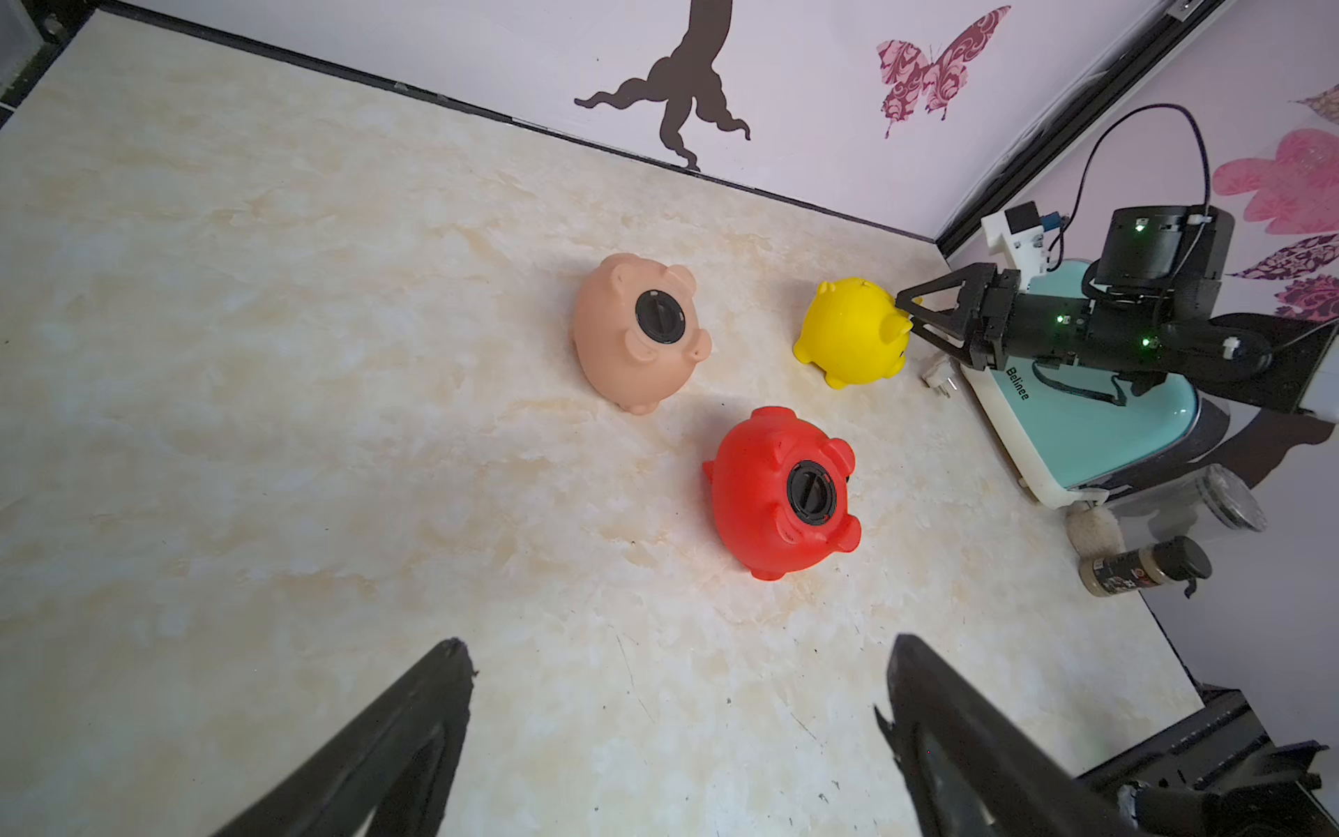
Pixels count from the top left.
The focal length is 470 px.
If the peach-pink piggy bank @ x=639, y=338 stays put and the yellow piggy bank @ x=853, y=335 is nudged so they separate, which way is the yellow piggy bank @ x=853, y=335 nudged, right or left, as the camera sees it?
A) left B) right
B
Would a camera move just long enough to touch the red piggy bank @ x=778, y=472 be too short to touch the yellow piggy bank @ x=853, y=335?
A) yes B) no
A
To stack the peach-pink piggy bank @ x=639, y=338 on top of the yellow piggy bank @ x=853, y=335, which way across the picture must the peach-pink piggy bank @ x=639, y=338 be moved, left or right?
A) right B) left
A
If a sensor reports each object's distance from the lens in meters, which reading would be higher, the yellow piggy bank @ x=853, y=335 or the red piggy bank @ x=778, y=472?
A) the red piggy bank B) the yellow piggy bank
B
